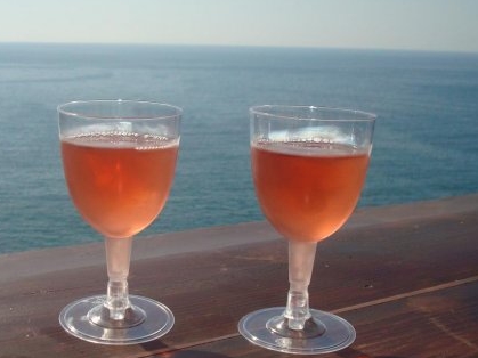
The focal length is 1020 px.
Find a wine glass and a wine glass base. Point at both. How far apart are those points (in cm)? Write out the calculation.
Wine glass: pixel (305, 211), depth ≈ 54.2 cm
Wine glass base: pixel (297, 339), depth ≈ 54.4 cm
Offset in the image plane ≈ 6.8 cm
Depth offset = 54.4 − 54.2 = 0.2 cm
Total distance = √(offset in the image plane² + depth offset²) = √(6.8² + 0.2²) = 6.8 cm
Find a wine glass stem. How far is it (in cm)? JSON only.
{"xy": [299, 283], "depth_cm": 56.5}
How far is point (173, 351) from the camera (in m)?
0.519
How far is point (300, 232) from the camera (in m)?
0.551
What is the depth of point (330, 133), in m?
0.544
